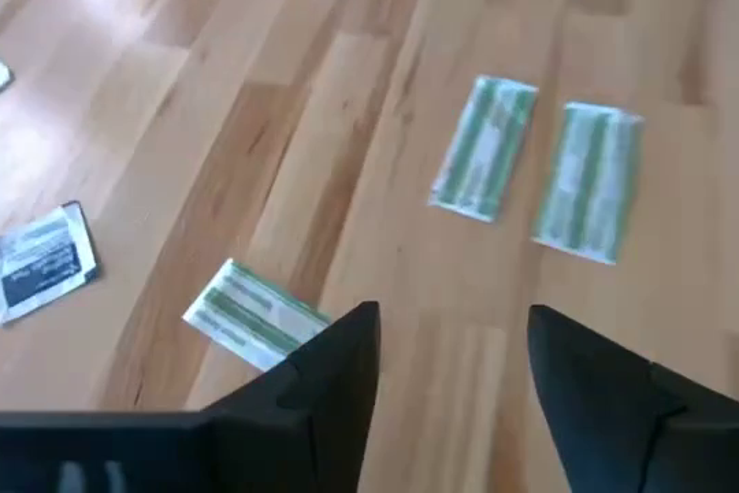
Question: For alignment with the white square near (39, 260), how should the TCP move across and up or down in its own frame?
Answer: 8.1 in left, 1.0 in down

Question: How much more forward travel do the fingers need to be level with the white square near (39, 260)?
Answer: approximately 4.4 in

